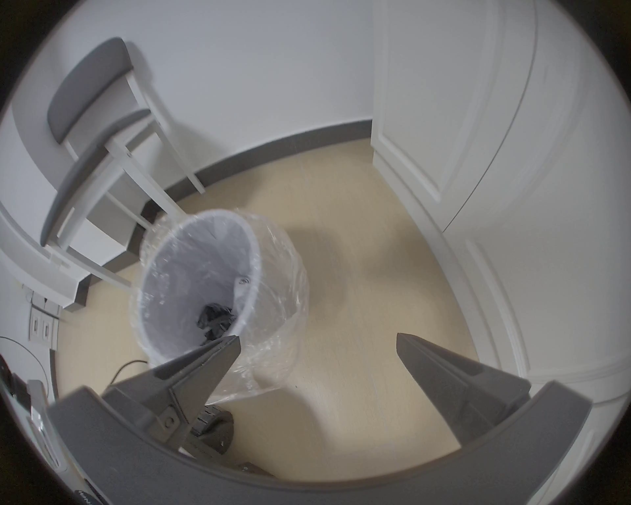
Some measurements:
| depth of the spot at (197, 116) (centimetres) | 43.5 |
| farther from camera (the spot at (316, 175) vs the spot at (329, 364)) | spot at (316, 175) |
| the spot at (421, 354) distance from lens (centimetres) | 6.5 |
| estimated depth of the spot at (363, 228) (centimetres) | 47.3 |
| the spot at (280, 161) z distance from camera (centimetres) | 69.3 |
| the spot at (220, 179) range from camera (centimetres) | 69.0 |
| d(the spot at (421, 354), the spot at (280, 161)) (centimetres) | 80.0 |
